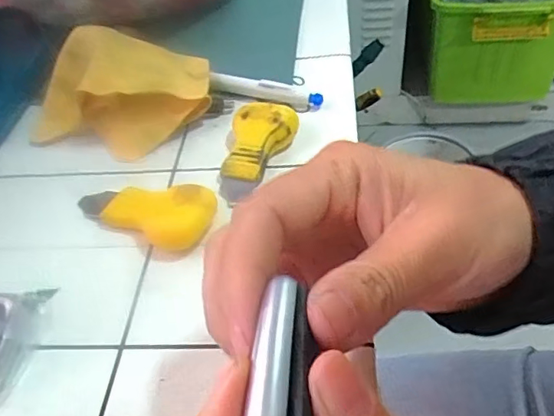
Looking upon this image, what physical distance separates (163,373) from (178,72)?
19.8cm

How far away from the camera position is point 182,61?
349 millimetres

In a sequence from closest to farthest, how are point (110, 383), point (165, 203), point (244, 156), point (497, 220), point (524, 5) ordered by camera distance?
point (497, 220) → point (110, 383) → point (165, 203) → point (244, 156) → point (524, 5)

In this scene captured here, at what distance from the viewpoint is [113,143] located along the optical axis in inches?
12.93

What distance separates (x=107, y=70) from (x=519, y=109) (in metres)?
1.364

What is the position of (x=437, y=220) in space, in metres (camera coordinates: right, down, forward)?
(0.047, 0.004, 0.152)

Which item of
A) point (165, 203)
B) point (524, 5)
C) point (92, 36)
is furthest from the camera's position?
point (524, 5)

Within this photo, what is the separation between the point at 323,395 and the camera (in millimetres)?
109

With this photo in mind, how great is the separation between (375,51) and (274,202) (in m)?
1.125

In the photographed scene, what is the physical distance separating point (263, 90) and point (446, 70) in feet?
3.563

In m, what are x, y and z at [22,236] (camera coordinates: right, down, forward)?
(-0.133, 0.015, 0.277)

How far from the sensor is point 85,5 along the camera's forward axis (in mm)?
381

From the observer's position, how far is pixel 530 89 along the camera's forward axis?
1379 mm

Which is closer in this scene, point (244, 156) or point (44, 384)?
point (44, 384)

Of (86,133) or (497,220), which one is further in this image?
(86,133)

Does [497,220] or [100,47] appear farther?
[100,47]

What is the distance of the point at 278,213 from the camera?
0.479 feet

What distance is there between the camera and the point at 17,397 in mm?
211

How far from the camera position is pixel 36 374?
21.8cm

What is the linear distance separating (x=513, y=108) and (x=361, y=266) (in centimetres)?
145.3

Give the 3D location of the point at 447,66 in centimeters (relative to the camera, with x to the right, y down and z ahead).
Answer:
(42.0, -34.9, 128.7)

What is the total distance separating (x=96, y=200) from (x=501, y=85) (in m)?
1.312

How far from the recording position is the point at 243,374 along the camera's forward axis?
11.5cm
